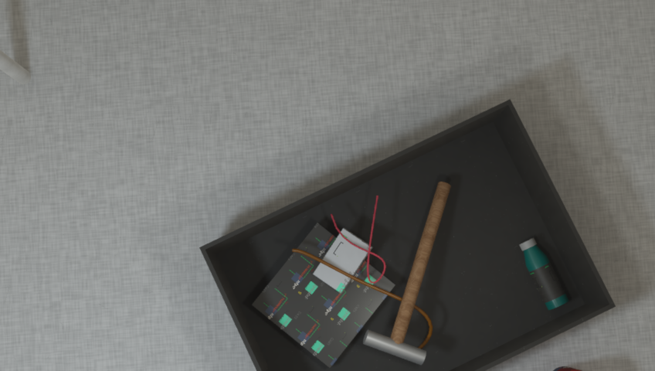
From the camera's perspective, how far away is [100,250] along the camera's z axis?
190.8cm

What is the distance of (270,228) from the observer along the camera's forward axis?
1.91 metres

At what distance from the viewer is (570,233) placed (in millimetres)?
1763

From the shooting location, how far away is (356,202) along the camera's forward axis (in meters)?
1.92

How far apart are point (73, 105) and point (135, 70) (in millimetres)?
136

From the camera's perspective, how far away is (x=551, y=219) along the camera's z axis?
1.84 m

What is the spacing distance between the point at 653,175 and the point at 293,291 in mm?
721

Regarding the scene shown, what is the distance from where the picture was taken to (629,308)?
6.218 ft

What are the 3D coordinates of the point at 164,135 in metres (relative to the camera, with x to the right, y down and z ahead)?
(-0.313, -0.095, 1.933)

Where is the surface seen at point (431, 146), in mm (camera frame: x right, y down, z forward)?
(190, -71, 1842)

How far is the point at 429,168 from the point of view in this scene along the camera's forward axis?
75.68 inches

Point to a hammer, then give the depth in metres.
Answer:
[412, 287], 1.808 metres

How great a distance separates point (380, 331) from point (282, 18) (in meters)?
0.63

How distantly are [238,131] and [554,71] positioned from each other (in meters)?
0.62

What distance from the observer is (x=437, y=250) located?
6.249 ft
